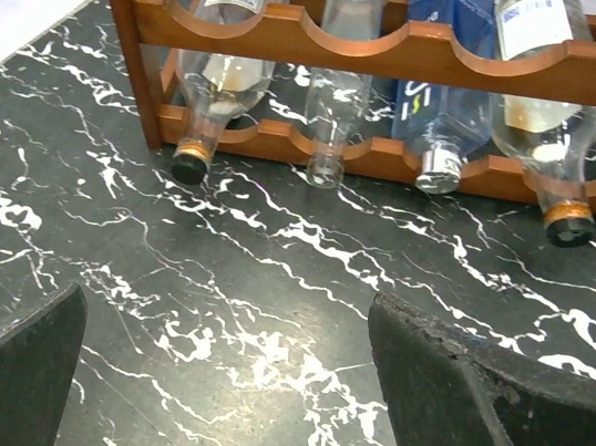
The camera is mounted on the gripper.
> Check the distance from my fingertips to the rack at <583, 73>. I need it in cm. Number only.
29.7
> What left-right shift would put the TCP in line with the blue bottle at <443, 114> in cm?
17.2 to the right
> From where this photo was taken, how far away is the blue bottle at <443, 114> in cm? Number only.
38.0
